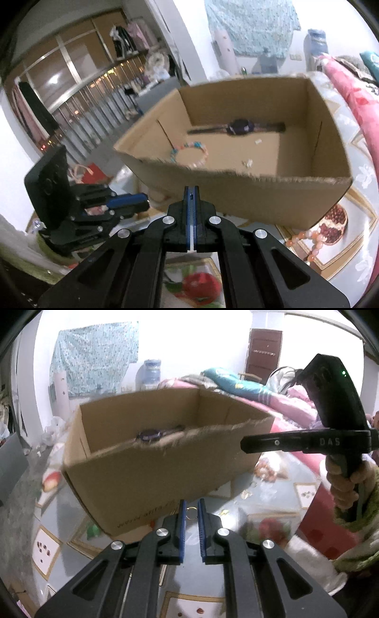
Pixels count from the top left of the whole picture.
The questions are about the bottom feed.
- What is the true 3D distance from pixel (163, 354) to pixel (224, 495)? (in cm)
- Roughly 232.2cm.
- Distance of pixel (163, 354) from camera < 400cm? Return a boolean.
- True
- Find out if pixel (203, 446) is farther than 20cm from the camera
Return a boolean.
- False
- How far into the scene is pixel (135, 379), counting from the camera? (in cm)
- I'd estimate 173.3cm.
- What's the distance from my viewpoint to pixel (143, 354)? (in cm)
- Close to 152.2cm.
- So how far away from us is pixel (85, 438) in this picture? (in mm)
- That's 219mm.
